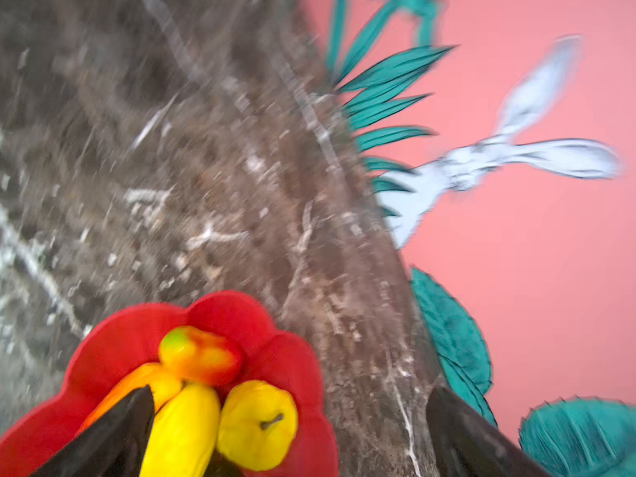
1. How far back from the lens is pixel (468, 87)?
0.436 m
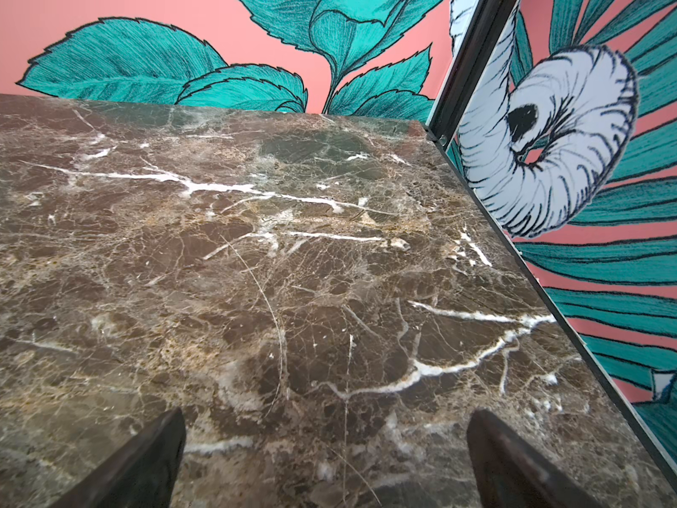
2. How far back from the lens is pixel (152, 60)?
0.301 m
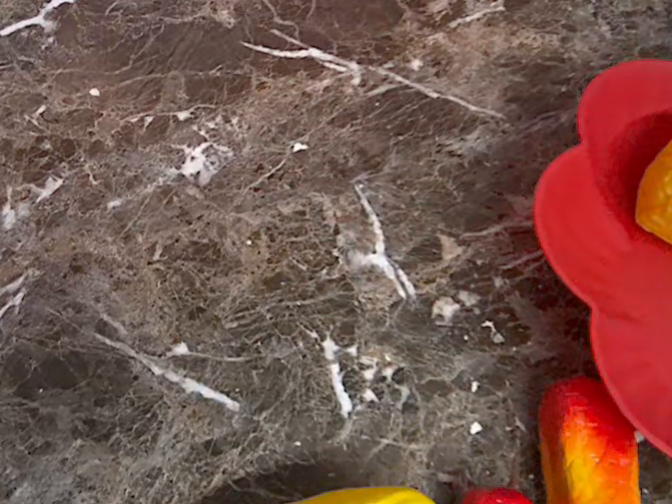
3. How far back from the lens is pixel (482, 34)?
0.493 m
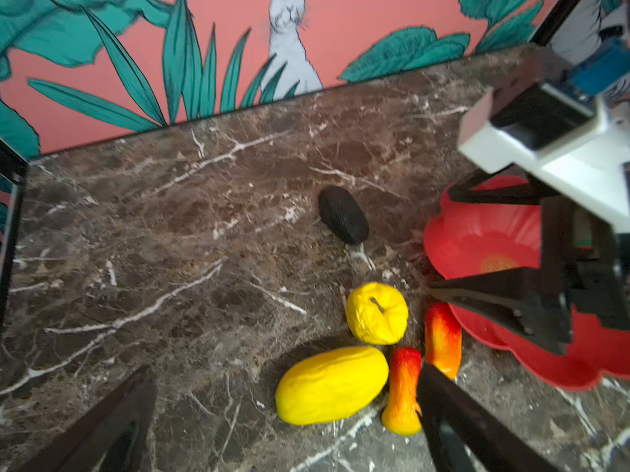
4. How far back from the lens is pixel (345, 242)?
0.401 m
